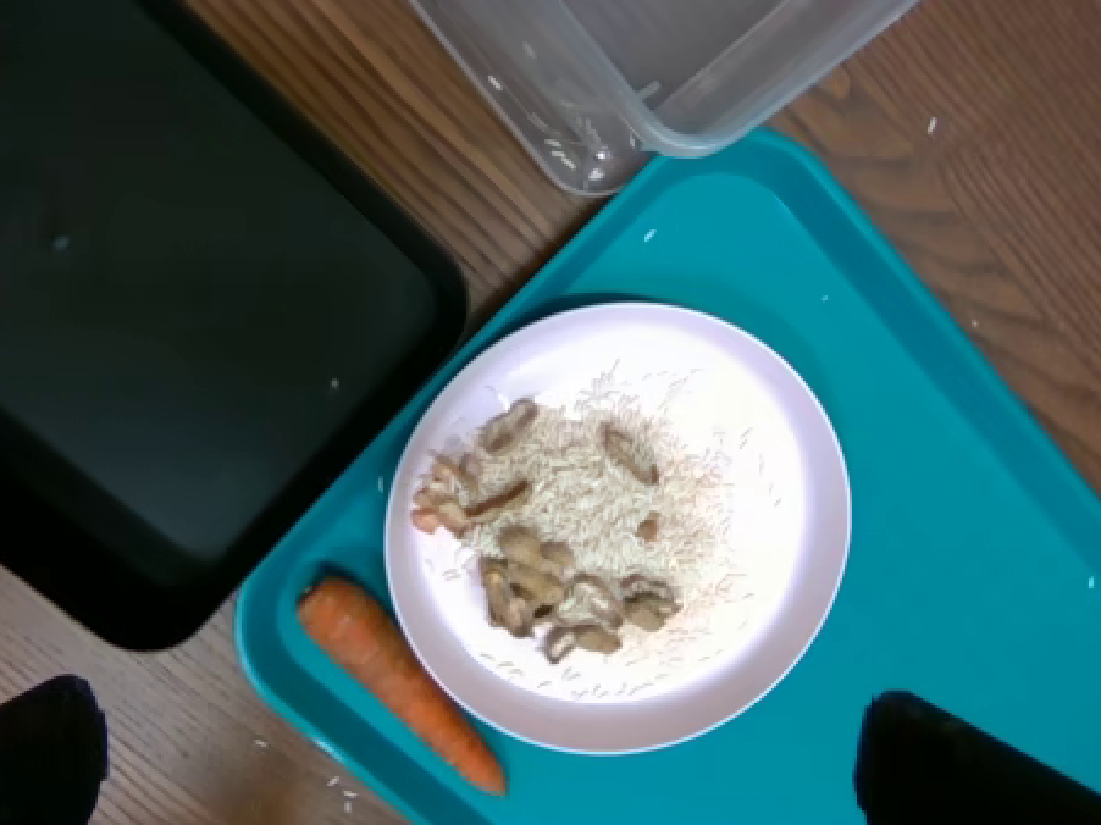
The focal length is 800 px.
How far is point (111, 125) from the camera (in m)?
0.28
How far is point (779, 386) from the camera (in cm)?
31.2
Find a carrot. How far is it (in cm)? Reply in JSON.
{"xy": [347, 623], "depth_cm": 30.7}
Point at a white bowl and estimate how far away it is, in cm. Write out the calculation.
Position in the image: (743, 411)
Endpoints: (386, 528), (848, 528)
Apparent span = 848 - 386 = 462 px
True span ≈ 18.7 cm
Depth = focal length * true span / apparent span = 800 * 18.7 / 462 = 32.4 cm
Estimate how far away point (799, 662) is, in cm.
35.2
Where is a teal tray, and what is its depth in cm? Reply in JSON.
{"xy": [1009, 613], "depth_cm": 35.6}
